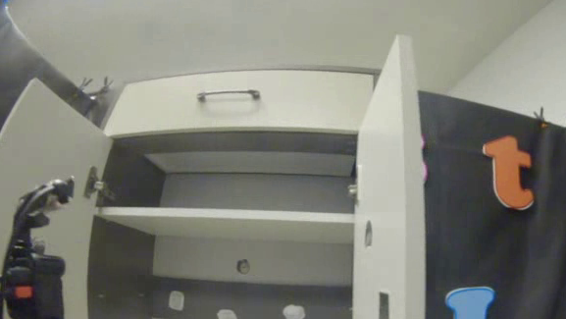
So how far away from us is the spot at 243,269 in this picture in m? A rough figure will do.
0.72 metres
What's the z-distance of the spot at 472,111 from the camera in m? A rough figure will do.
0.94 metres
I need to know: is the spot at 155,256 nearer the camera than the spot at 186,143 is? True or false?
false
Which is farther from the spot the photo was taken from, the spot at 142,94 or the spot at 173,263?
the spot at 173,263
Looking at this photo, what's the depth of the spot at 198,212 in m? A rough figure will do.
0.51 metres
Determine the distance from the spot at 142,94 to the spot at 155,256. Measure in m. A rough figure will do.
0.43 metres
